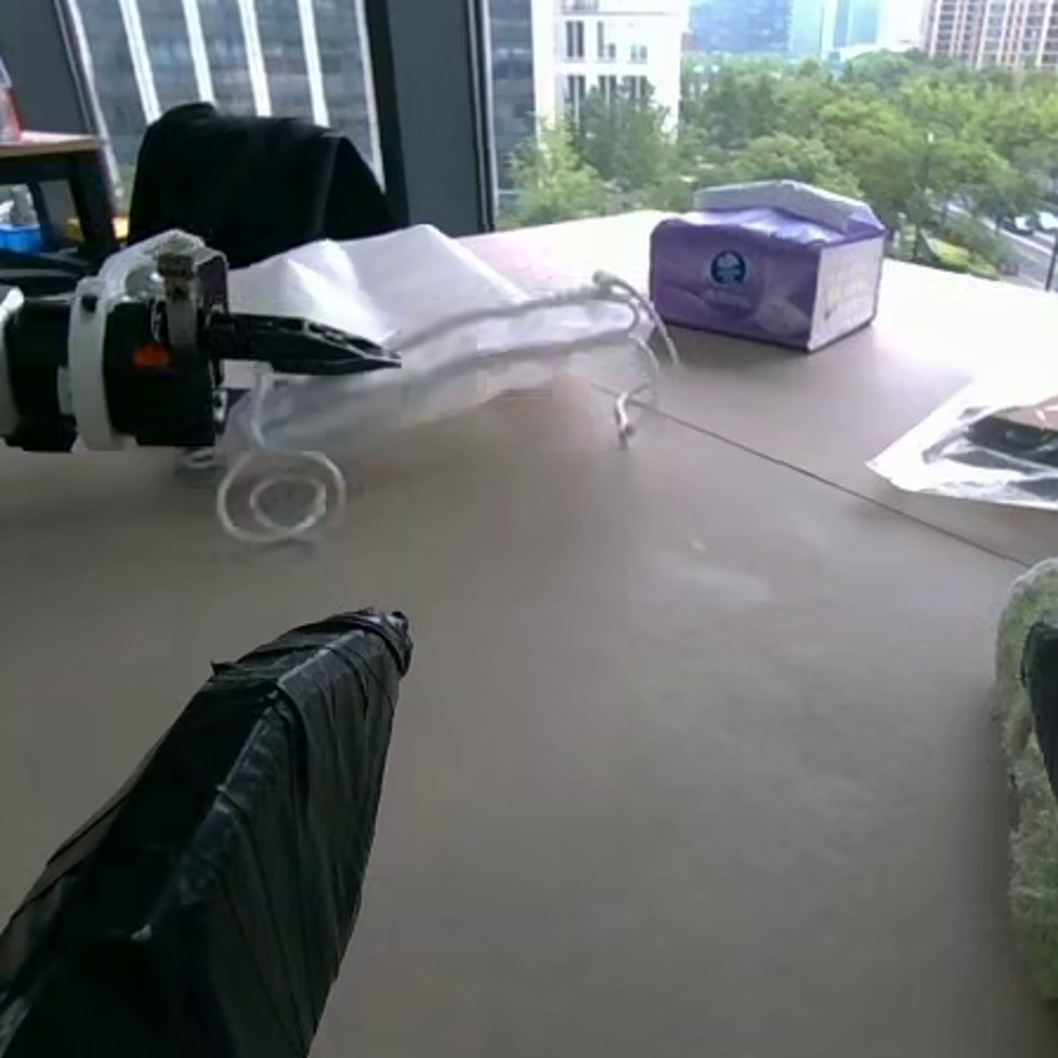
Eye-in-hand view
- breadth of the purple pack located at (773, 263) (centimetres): 14.3
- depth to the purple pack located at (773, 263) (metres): 0.531
